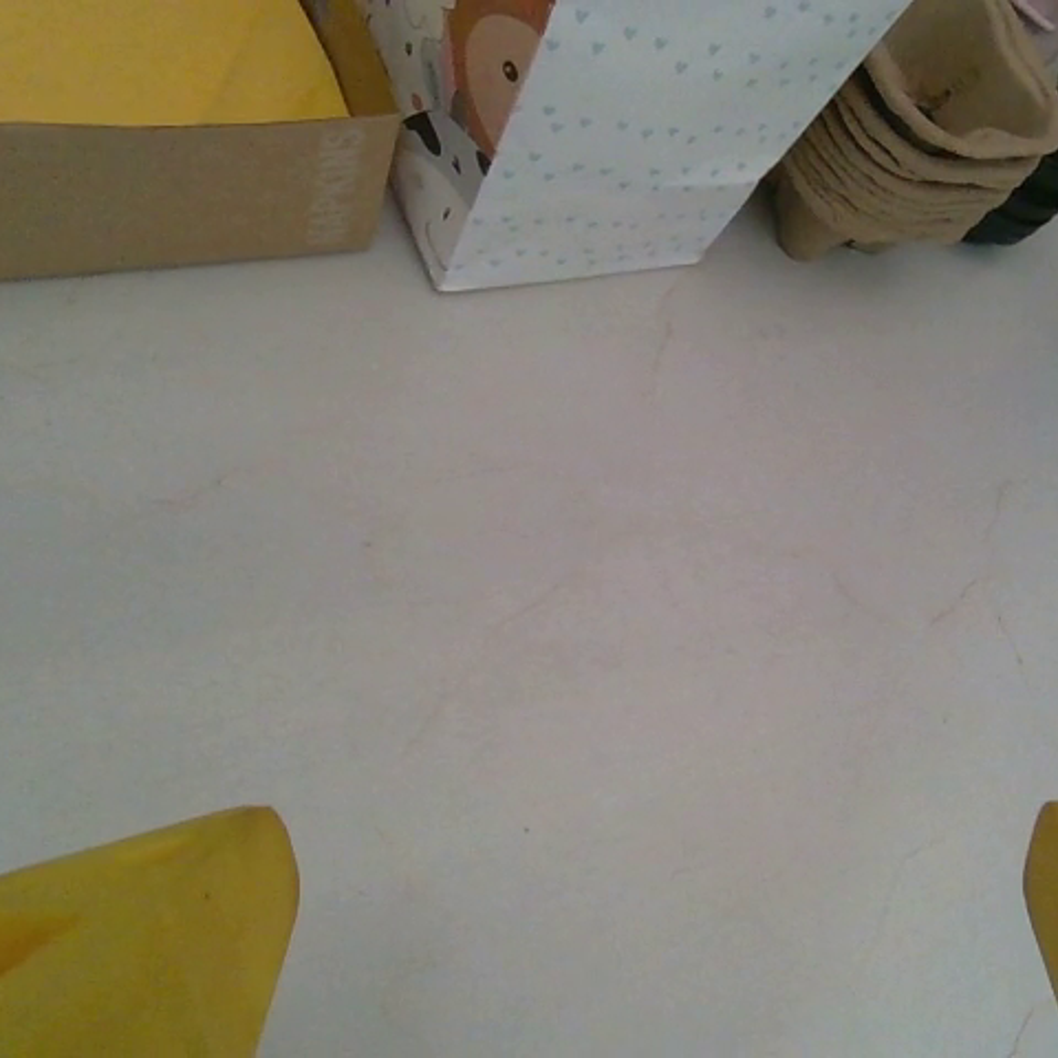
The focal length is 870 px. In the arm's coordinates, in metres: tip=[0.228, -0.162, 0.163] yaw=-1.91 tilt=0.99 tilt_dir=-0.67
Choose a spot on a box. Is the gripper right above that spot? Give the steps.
Box: at (42, 199)
Going straight down, the gripper lands at: (392, 913)
Offset right in the image ~ -0.111 m
Offset up in the image ~ 0.155 m
Image right, in the arm's axes = (cos(yaw), sin(yaw)) = (cos(-1.91), sin(-1.91)) = (-0.333, -0.943)
Image up, in the arm's axes = (-sin(yaw), cos(yaw)) = (0.943, -0.333)
Move = offset right * image right + offset up * image up = -0.111 * (-0.333, -0.943) + 0.155 * (0.943, -0.333) = (0.183, 0.053) m
Goal = tip + move = (0.228, -0.162) + (0.183, 0.053) = (0.411, -0.109) m
Length of the move = sqrt(0.183**2 + 0.053**2) = 0.191 m
Lined up (within 0.02 m)? 0.191 >= 0.02, so no
